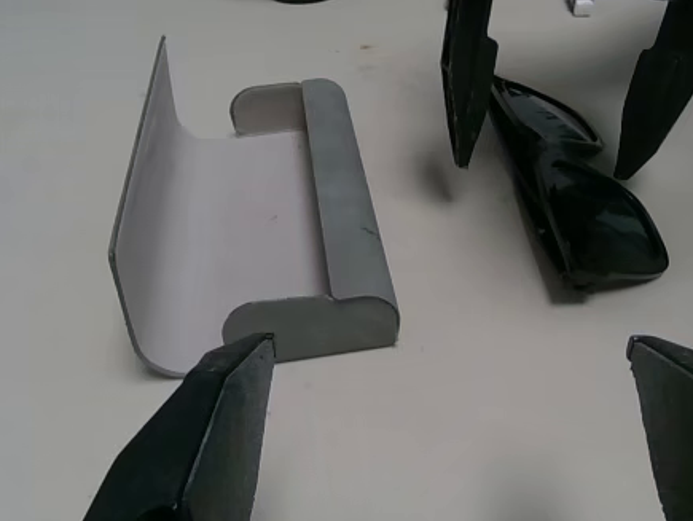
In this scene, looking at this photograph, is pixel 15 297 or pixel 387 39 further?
pixel 387 39

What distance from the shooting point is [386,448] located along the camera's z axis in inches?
7.24

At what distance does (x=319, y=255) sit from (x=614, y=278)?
11.1 centimetres

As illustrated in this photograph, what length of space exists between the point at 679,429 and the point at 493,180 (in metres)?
0.195

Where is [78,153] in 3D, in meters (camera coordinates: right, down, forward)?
(-0.135, -0.054, 0.328)

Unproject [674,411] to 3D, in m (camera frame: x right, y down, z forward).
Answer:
(0.054, 0.025, 0.098)

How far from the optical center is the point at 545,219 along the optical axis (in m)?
0.236

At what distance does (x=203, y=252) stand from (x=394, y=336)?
9.2cm

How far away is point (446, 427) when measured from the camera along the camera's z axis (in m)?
0.187

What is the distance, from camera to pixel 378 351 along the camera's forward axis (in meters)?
0.212

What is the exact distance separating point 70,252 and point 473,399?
0.583ft

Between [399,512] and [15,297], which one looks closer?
[399,512]

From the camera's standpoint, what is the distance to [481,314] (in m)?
0.220

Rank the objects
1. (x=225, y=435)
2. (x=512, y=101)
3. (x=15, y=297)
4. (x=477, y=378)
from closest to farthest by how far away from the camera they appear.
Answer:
(x=225, y=435) < (x=477, y=378) < (x=15, y=297) < (x=512, y=101)

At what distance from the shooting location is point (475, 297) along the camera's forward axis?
22.7 cm

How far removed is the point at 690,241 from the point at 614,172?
46mm

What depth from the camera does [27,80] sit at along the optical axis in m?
0.399

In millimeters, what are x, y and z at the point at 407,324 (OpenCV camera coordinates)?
(22, 23, 220)

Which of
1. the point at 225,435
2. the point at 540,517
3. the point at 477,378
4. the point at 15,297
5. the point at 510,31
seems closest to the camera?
the point at 225,435

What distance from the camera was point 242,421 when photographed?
0.104 m

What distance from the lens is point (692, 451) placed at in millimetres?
91

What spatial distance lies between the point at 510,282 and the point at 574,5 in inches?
10.61
